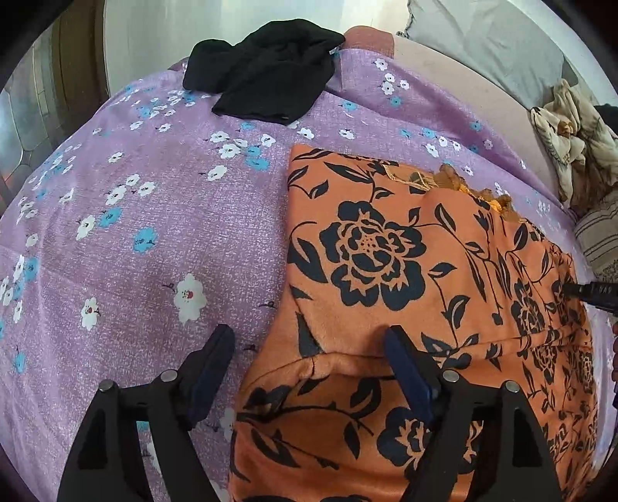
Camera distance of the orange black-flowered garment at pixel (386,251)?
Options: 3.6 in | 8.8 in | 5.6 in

5.6 in

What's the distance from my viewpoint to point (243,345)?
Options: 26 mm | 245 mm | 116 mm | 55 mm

116 mm

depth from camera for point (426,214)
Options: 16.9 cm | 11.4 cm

16.9 cm

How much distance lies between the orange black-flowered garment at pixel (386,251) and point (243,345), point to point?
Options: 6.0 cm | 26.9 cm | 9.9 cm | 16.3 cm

9.9 cm

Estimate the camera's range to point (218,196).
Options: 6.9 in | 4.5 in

6.9 in

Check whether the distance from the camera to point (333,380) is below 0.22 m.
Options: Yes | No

Yes

